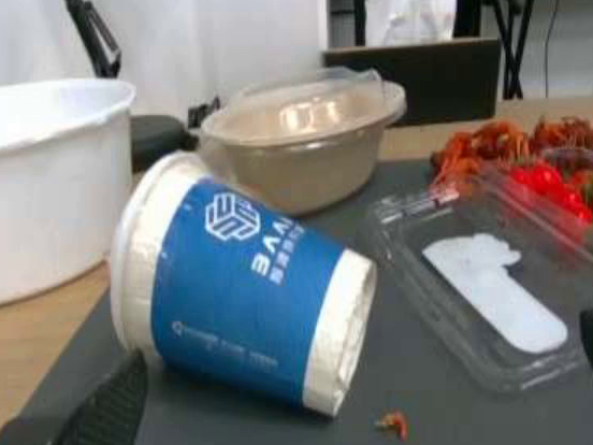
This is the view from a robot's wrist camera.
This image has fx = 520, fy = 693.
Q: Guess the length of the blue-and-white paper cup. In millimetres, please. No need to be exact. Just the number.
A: 131
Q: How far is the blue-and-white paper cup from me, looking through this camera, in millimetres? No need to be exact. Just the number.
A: 248
